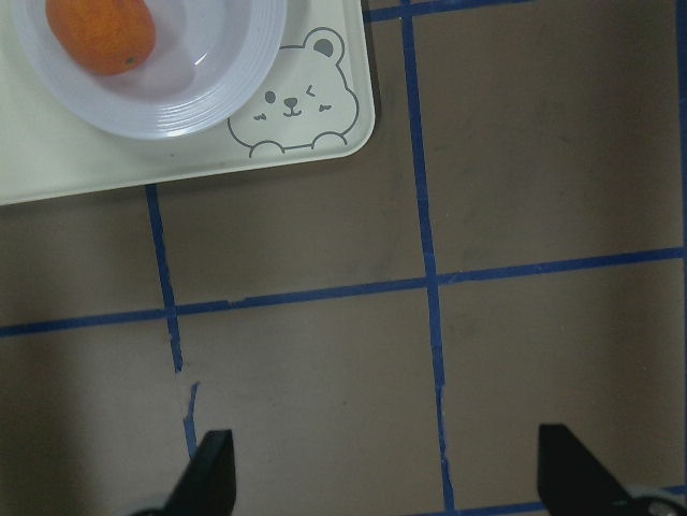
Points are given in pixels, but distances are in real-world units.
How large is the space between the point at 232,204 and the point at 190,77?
0.115 meters

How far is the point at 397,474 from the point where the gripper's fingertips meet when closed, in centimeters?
36.4

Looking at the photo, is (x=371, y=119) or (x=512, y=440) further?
(x=512, y=440)

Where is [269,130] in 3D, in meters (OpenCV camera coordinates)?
(-0.067, -0.112, 0.440)

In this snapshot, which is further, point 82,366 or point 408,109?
point 82,366

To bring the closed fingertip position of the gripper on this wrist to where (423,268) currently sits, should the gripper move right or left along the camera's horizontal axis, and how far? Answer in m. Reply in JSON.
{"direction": "right", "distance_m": 0.060}

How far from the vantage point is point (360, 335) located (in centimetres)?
46.7

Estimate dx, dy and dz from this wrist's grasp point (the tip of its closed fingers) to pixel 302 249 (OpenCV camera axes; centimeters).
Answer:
(-5.2, -6.5, 29.5)

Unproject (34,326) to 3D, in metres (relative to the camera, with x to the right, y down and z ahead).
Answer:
(-0.291, 0.064, 0.465)

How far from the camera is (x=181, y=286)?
45.8cm

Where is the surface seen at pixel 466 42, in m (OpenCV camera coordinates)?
(0.104, -0.185, 0.430)

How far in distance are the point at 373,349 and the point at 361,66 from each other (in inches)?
10.03

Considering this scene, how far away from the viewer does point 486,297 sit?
1.515 ft

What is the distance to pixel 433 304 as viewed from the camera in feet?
1.520

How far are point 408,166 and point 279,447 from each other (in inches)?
11.55

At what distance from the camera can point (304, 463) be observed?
0.486 meters

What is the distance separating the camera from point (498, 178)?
0.446 meters

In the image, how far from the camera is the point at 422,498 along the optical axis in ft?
1.613

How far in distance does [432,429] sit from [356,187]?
242 mm

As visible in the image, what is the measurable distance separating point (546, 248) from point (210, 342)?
32.1 cm

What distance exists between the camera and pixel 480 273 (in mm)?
459

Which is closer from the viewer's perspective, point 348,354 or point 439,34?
point 439,34

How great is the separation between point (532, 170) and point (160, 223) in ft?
1.107

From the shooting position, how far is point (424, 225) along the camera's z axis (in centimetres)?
45.3

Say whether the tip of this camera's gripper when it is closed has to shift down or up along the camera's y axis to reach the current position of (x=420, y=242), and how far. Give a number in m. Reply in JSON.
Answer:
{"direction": "up", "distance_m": 0.072}
